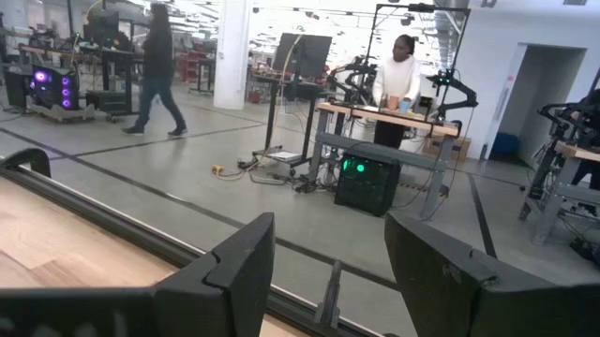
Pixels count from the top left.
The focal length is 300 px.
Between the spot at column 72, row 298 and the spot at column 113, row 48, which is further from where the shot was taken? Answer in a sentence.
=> The spot at column 113, row 48 is further away.
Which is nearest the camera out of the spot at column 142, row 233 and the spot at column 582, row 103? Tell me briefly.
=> Should be the spot at column 142, row 233.
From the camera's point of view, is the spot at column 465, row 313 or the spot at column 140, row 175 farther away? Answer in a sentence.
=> That would be the spot at column 140, row 175.
